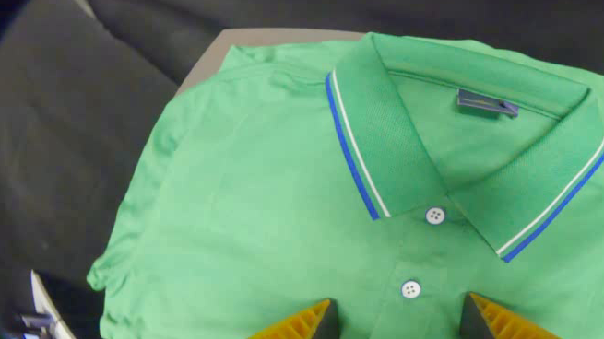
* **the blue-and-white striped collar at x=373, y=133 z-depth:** 141 mm
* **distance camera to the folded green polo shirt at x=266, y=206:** 152 mm
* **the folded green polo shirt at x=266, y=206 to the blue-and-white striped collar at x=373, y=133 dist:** 68 mm
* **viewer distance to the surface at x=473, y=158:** 123 mm
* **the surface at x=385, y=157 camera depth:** 135 mm
